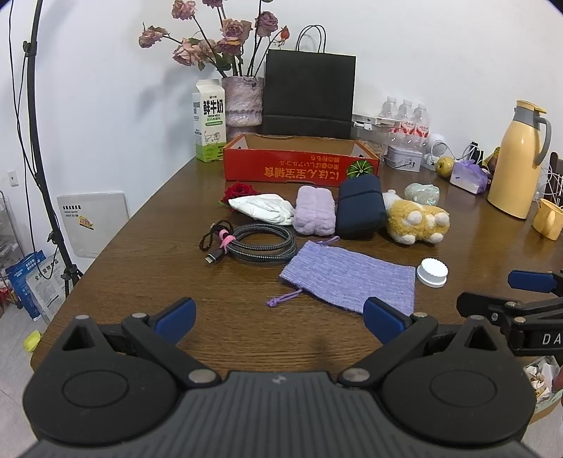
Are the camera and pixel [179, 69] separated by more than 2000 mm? no
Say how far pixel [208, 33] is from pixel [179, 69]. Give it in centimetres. 15.5
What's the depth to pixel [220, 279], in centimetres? 27.4
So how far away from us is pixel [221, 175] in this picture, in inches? 22.9
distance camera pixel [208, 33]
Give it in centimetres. 63.8
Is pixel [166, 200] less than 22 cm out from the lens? no
